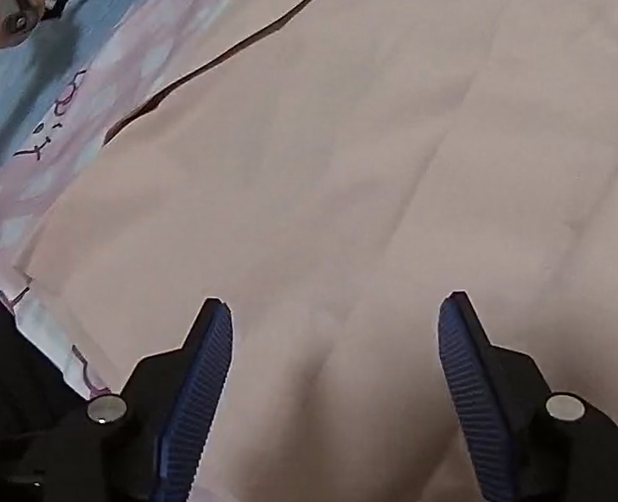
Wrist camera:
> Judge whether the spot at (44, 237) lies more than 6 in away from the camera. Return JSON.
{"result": true}
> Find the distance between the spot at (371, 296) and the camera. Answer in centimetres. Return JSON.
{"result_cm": 18.8}
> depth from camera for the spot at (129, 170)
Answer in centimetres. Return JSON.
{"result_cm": 31.2}
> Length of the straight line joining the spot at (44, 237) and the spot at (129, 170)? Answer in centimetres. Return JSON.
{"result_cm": 8.4}
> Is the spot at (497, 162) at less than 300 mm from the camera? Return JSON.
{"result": true}
